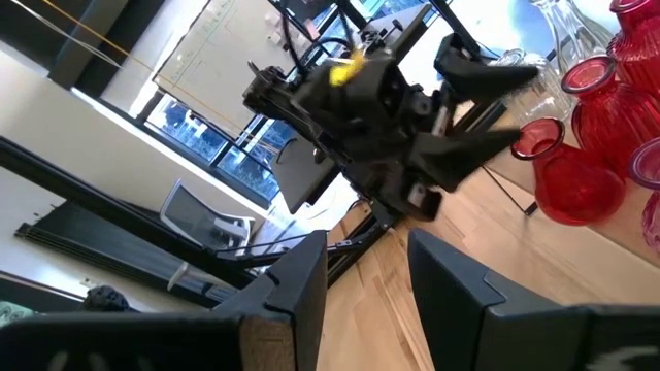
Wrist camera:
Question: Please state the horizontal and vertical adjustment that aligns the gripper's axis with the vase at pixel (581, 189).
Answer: 7.7 inches right / 1.8 inches down

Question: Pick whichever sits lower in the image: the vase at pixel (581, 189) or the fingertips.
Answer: The fingertips

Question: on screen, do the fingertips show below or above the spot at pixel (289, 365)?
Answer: Above

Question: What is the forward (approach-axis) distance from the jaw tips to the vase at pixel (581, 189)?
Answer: Around 6.5 inches

